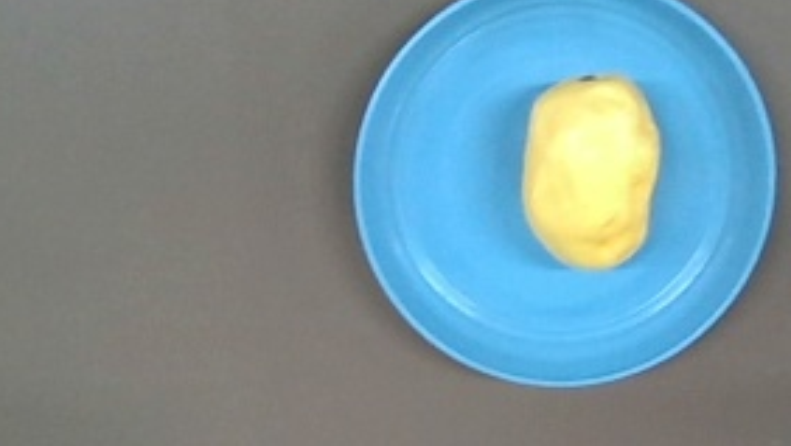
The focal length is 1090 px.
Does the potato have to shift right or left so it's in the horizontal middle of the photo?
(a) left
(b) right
a

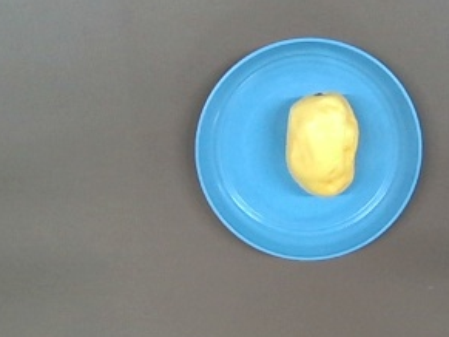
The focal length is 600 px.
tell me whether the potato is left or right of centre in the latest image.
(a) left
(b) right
b

